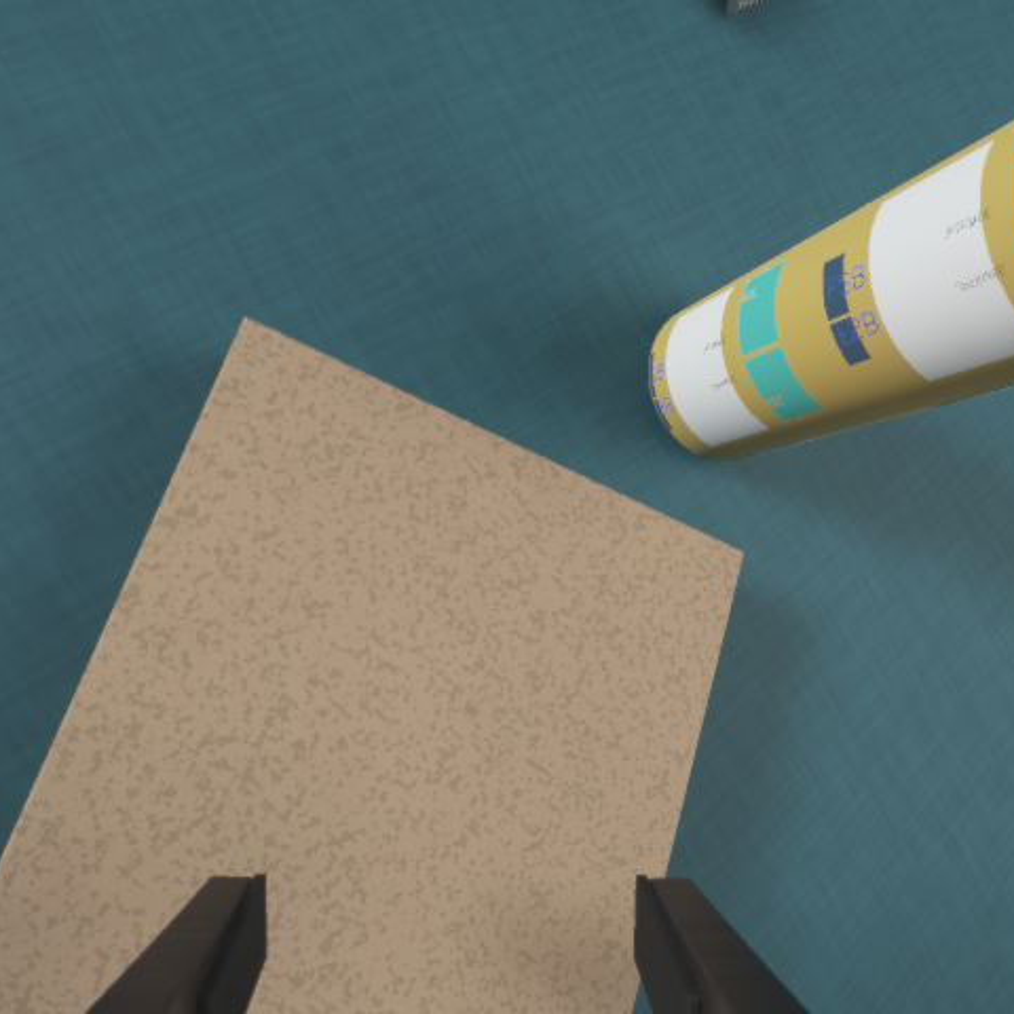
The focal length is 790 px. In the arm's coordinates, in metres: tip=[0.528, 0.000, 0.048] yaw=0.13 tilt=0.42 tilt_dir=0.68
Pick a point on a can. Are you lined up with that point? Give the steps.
Can: pixel (928, 288)
Going straight down, the gripper lands at: (371, 834)
Error right in the image ≈ 0.097 m
Error up in the image ≈ 0.116 m
Image right, in the arm's axes = (cos(yaw), sin(yaw)) = (cos(0.13), sin(0.13)) = (0.992, 0.130)
Image up, in the arm's axes = (-sin(yaw), cos(yaw)) = (-0.130, 0.992)
Move = error right × image right + error up × image up = 0.097 × (0.992, 0.130) + 0.116 × (-0.130, 0.992) = (0.081, 0.128) m
New position = tip + move = (0.528, 0.000) + (0.081, 0.128) = (0.609, 0.128) m
Distance to move = √(0.081² + 0.128²) = 0.151 m
Lined up (within 0.02 m)? 0.151 ≥ 0.02, so no
